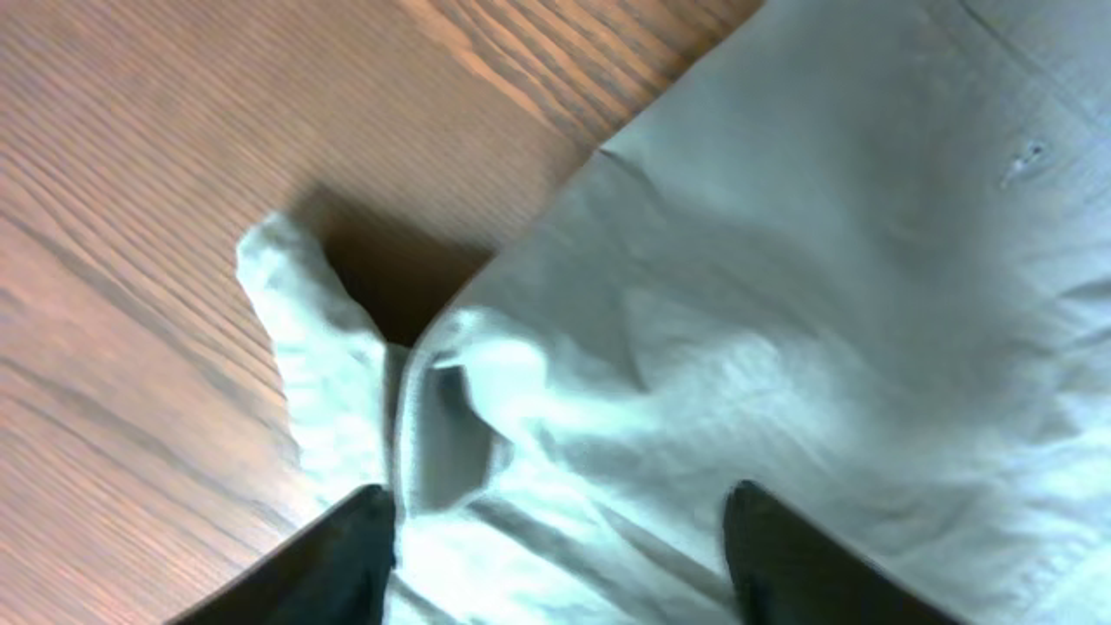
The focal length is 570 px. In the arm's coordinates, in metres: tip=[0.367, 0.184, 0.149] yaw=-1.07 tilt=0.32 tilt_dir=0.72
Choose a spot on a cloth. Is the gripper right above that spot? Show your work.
Cloth: pixel (792, 309)
Where the gripper would land: (583, 336)
Offset right in the picture ≈ 0.090 m
Offset up in the picture ≈ 0.013 m
Picture right, in the arm's axes = (cos(yaw), sin(yaw)) = (cos(-1.07), sin(-1.07)) = (0.480, -0.877)
Picture up, in the arm's axes = (-sin(yaw), cos(yaw)) = (0.877, 0.480)
Move = offset right * picture right + offset up * picture up = 0.090 * (0.480, -0.877) + 0.013 * (0.877, 0.480) = (0.055, -0.073) m
Goal = tip + move = (0.367, 0.184) + (0.055, -0.073) = (0.422, 0.111) m
Distance to move = sqrt(0.055^2 + (-0.073)^2) = 0.091 m
Lined up (within 0.02 m)? 0.091 >= 0.02, so no
